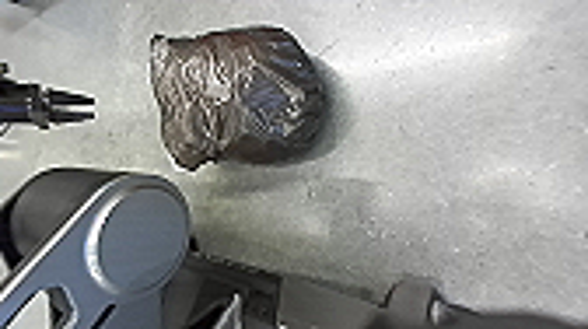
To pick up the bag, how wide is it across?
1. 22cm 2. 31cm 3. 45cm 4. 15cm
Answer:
2
